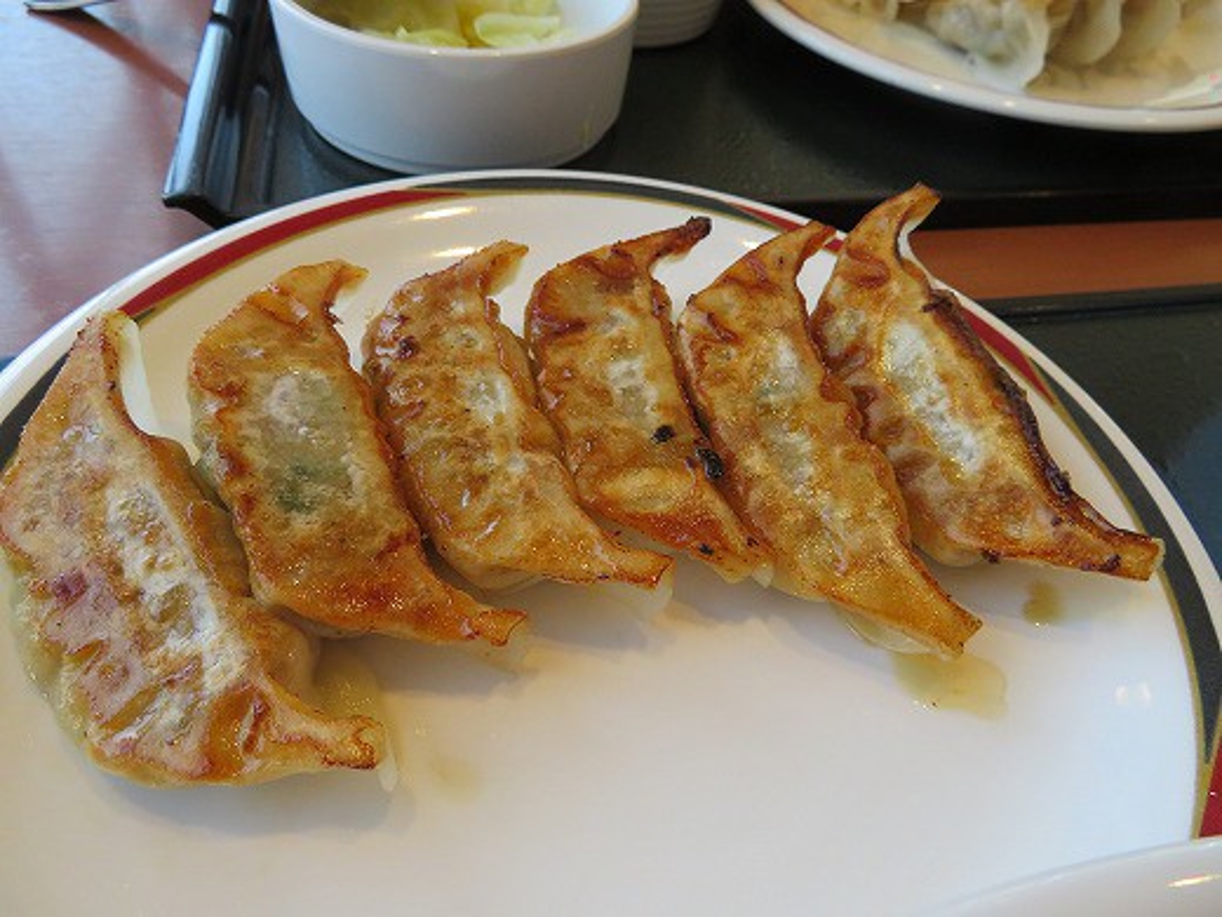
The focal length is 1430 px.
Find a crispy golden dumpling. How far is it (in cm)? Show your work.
Pixel: (807, 454)
Opposite edges: (722, 276), (910, 647)
Size in the image = √((910 - 722)² + (647 - 276)²) = 416 px
Actual size ≈ 7.5 cm
Depth = focal length × actual size / size in the image = 1430 × 7.5 / 416 = 25.8 cm
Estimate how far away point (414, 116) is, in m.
0.337
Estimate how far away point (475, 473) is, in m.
0.246
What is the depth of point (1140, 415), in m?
0.318
